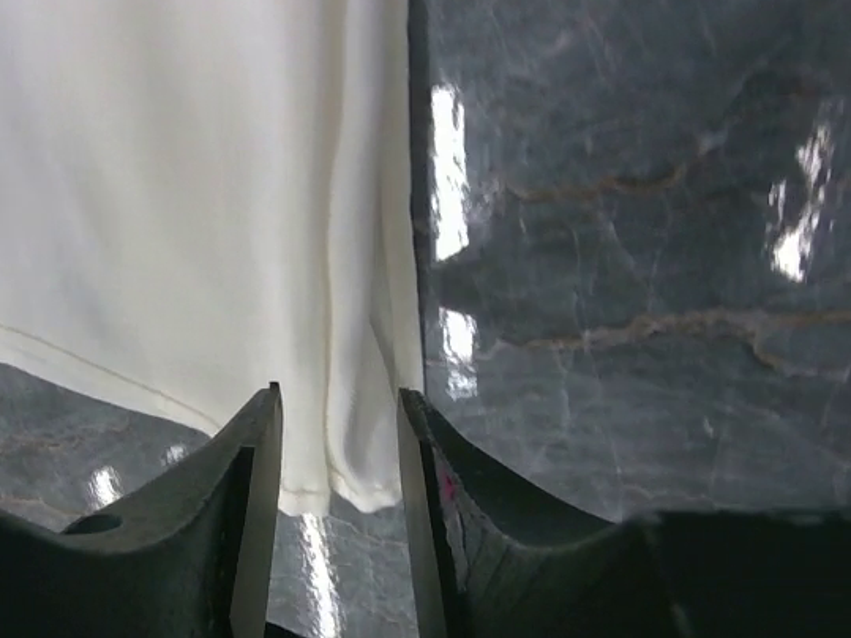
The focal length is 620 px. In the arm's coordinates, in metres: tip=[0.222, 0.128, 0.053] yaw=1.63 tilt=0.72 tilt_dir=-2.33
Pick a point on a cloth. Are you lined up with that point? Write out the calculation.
Cloth: pixel (149, 131)
Where the gripper would land, going straight down: (413, 342)
Gap right in the picture ≈ -0.097 m
Gap up in the picture ≈ 0.057 m
Picture right, in the arm's axes = (cos(yaw), sin(yaw)) = (cos(1.63), sin(1.63)) = (-0.059, 0.998)
Picture up, in the arm's axes = (-sin(yaw), cos(yaw)) = (-0.998, -0.059)
Move = gap right * picture right + gap up * picture up = -0.097 * (-0.059, 0.998) + 0.057 * (-0.998, -0.059) = (-0.051, -0.100) m
Target = tip + move = (0.222, 0.128) + (-0.051, -0.100) = (0.171, 0.028) m
Distance to move = sqrt((-0.051)^2 + (-0.100)^2) = 0.112 m
Lined up (within 0.02 m)? 0.112 >= 0.02, so no
